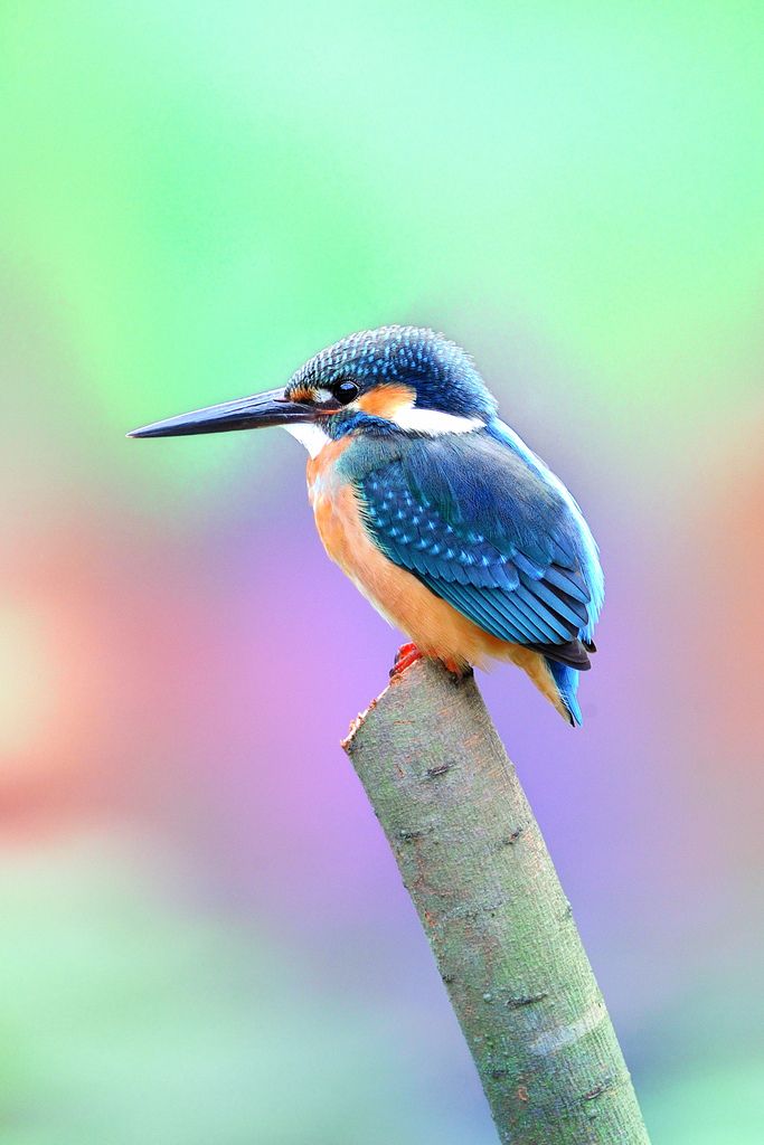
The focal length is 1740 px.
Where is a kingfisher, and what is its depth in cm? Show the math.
Location: (434, 505)
Edge pixels: (303, 365), (588, 666)
Apparent span = √((588 - 303)² + (666 - 365)²) = 415 px
Actual span ≈ 10.0 cm
Distance from the camera = focal length × actual span / apparent span = 1740 × 10.0 / 415 = 41.9 cm
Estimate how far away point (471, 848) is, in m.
0.36
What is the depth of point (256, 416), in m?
0.43
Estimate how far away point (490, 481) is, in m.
0.41
